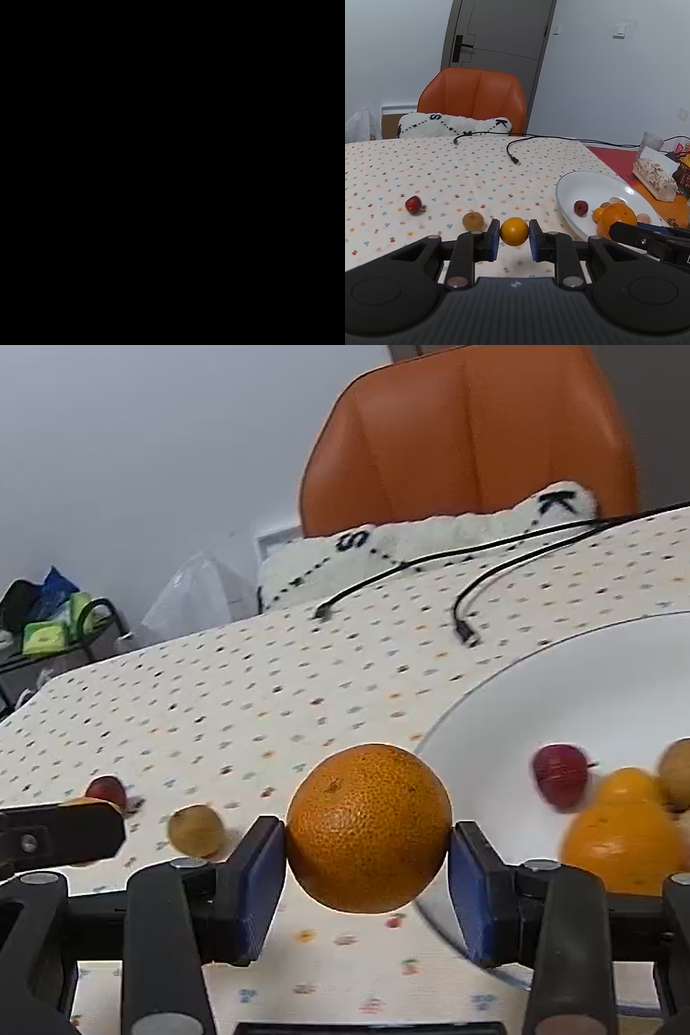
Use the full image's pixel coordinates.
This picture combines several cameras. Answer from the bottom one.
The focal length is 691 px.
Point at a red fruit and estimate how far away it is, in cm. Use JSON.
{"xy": [559, 773], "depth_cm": 25.8}
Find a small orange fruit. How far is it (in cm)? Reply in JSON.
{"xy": [624, 843], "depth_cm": 19.6}
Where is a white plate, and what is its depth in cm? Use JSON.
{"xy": [626, 686], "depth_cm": 29.8}
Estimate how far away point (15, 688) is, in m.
2.03
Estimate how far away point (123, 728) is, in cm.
48.9
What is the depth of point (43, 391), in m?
1.72
